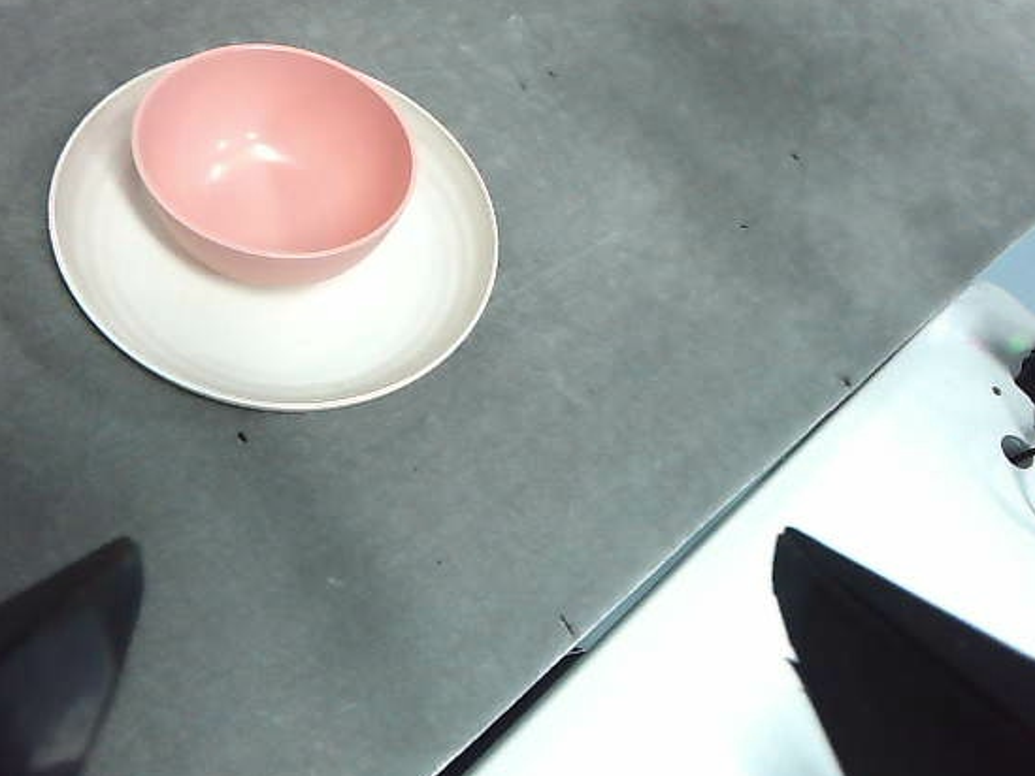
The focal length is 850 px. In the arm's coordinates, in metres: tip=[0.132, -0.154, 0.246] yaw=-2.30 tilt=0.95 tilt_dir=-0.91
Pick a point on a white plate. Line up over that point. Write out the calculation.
White plate: at (355, 341)
Going straight down, the gripper lands at: (316, 769)
Gap right in the image ≈ 0.002 m
Gap up in the image ≈ 0.178 m
Image right, in the arm's axes = (cos(yaw), sin(yaw)) = (cos(-2.30), sin(-2.30)) = (-0.666, -0.746)
Image up, in the arm's axes = (-sin(yaw), cos(yaw)) = (0.746, -0.666)
Move = gap right × image right + gap up × image up = 0.002 × (-0.666, -0.746) + 0.178 × (0.746, -0.666) = (0.131, -0.120) m
Target = tip + move = (0.132, -0.154) + (0.131, -0.120) = (0.263, -0.274) m
Length of the move = √(0.131² + (-0.120)²) = 0.178 m
Lined up before the move (within 0.02 m)? 0.178 ≥ 0.02, so no
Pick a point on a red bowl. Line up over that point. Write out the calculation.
Red bowl: at (272, 159)
Going straight down, the gripper lands at: (316, 769)
Gap right in the image ≈ -0.047 m
Gap up in the image ≈ 0.273 m
Image right, in the arm's axes = (cos(yaw), sin(yaw)) = (cos(-2.30), sin(-2.30)) = (-0.666, -0.746)
Image up, in the arm's axes = (-sin(yaw), cos(yaw)) = (0.746, -0.666)
Move = gap right × image right + gap up × image up = -0.047 × (-0.666, -0.746) + 0.273 × (0.746, -0.666) = (0.235, -0.147) m
Target = tip + move = (0.132, -0.154) + (0.235, -0.147) = (0.367, -0.301) m
Length of the move = √(0.235² + (-0.147)²) = 0.277 m
Lined up before the move (within 0.02 m)? 0.277 ≥ 0.02, so no
